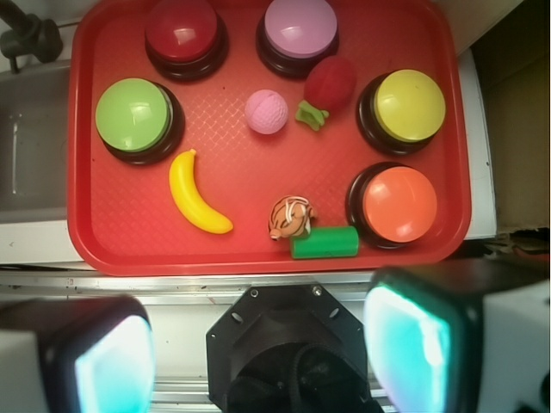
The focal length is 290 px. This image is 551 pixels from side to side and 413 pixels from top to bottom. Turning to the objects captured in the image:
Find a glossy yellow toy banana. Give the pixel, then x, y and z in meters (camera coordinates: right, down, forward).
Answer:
[196,193], at (-0.064, -0.017, 0.280)

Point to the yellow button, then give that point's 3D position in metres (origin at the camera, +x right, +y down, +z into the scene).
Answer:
(407, 108), at (0.142, -0.099, 0.269)

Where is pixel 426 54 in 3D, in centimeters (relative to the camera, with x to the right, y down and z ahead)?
(18.8, -17.8, 30.7)

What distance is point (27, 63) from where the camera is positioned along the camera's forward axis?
1.019 feet

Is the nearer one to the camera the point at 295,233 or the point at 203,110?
the point at 295,233

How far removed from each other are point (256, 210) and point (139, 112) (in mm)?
147

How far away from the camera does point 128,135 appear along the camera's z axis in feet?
0.868

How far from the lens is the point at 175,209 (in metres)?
0.292

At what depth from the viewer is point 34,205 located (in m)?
0.298

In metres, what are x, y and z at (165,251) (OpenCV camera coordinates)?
(-0.098, 0.042, 0.289)

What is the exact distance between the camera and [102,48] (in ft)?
0.982

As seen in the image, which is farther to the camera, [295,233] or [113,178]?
[113,178]

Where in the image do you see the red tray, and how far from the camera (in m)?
[128,249], 0.289 m

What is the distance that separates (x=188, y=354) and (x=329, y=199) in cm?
21.7

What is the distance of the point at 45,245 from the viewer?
0.955 feet

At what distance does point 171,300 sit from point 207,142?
0.167m

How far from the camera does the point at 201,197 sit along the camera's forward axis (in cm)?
28.2

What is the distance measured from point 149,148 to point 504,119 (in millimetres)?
387

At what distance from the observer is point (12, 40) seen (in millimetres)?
270
